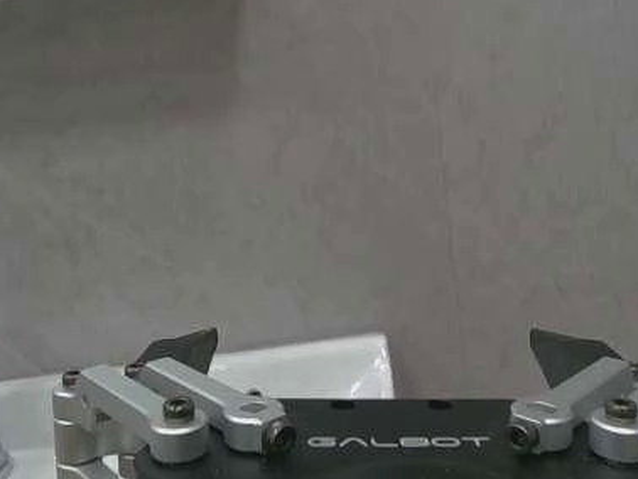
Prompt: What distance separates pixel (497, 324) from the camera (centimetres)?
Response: Around 68.7 centimetres.

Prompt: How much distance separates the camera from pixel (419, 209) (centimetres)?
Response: Its depth is about 65.7 centimetres.

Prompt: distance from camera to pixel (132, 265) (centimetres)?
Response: It's 67.7 centimetres away.

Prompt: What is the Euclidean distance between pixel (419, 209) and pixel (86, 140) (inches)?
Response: approx 13.1 inches

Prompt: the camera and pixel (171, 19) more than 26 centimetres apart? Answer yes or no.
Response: Yes

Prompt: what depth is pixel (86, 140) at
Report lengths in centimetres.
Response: Around 64.4 centimetres.

